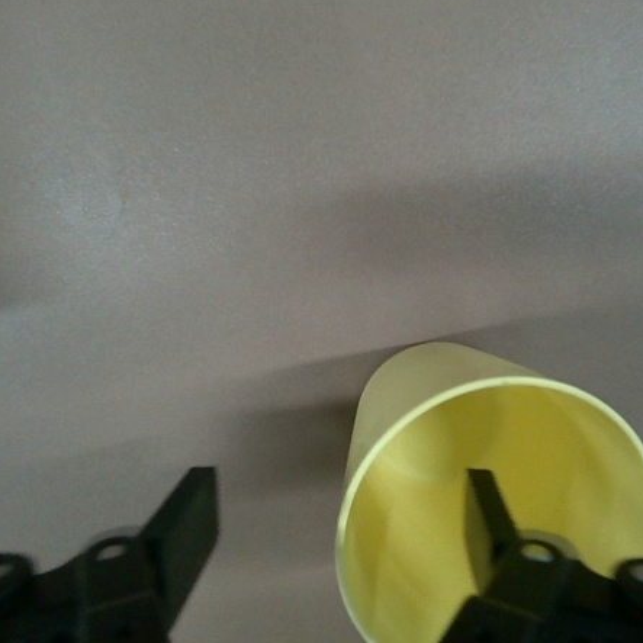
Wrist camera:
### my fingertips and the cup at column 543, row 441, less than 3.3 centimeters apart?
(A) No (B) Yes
A

